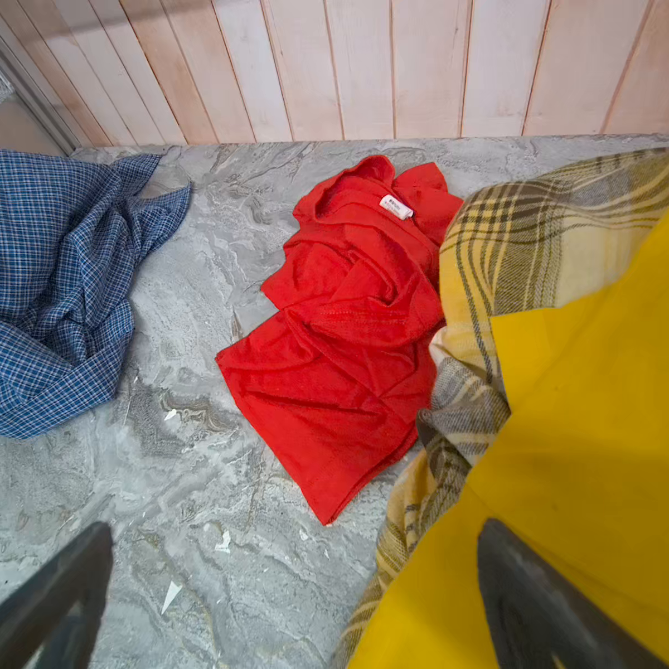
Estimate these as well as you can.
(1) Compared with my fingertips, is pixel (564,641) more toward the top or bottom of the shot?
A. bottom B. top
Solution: A
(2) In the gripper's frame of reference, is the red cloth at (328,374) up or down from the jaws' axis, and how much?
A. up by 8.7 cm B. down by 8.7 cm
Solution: B
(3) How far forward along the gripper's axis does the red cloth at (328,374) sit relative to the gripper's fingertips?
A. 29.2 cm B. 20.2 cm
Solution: B
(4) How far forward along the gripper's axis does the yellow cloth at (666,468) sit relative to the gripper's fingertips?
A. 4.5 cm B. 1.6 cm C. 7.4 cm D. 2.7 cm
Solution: D
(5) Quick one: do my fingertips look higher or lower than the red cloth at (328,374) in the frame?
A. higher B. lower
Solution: B
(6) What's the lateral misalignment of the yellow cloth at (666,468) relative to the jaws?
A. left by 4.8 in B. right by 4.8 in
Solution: B
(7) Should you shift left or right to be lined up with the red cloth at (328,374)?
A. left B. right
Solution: B
